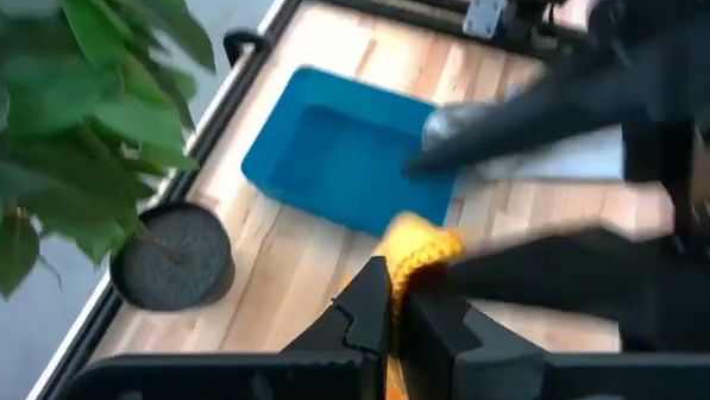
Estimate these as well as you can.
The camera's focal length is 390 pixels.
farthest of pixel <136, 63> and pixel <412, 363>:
Pixel <136, 63>.
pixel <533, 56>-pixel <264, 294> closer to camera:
Pixel <264, 294>.
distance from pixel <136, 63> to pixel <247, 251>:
366mm.
